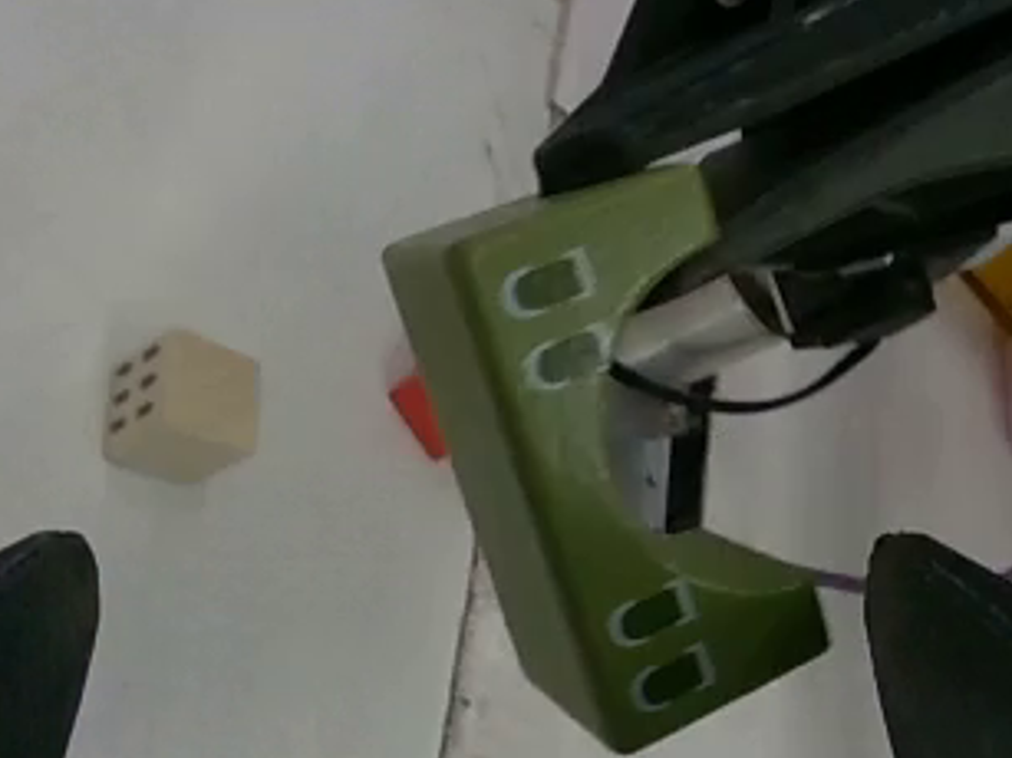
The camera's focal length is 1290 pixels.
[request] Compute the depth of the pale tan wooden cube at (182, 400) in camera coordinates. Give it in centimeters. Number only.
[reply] 34.8
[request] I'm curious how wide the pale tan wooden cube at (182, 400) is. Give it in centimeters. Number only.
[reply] 4.2
